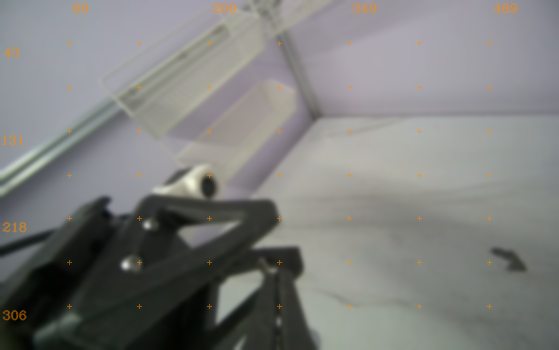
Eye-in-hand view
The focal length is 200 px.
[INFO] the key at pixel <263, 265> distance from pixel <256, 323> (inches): 2.2
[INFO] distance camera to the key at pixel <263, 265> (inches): 4.7
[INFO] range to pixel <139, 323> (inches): 2.7
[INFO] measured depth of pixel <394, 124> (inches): 20.1
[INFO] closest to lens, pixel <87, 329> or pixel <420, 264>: pixel <87, 329>
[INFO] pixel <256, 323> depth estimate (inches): 2.5
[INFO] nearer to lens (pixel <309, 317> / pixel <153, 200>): pixel <153, 200>
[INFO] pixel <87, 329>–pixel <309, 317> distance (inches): 12.9
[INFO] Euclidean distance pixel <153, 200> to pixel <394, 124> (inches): 22.2
